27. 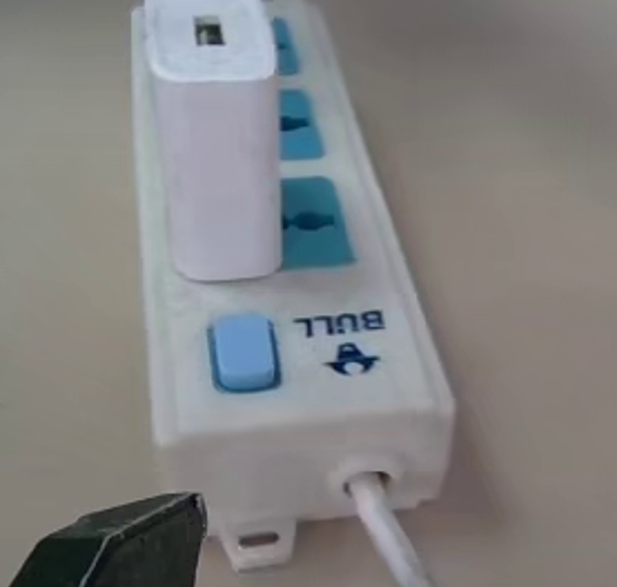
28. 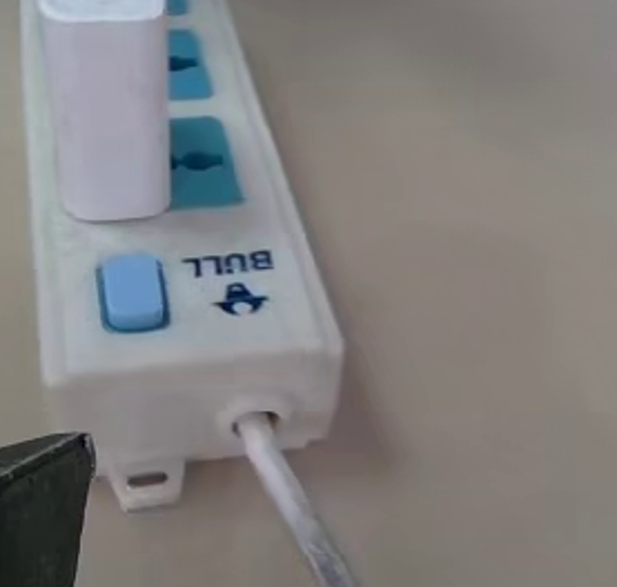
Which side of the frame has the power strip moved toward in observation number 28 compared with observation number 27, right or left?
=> Left.
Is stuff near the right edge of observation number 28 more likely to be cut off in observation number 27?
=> Yes.
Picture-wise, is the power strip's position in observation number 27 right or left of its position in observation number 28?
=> Right.
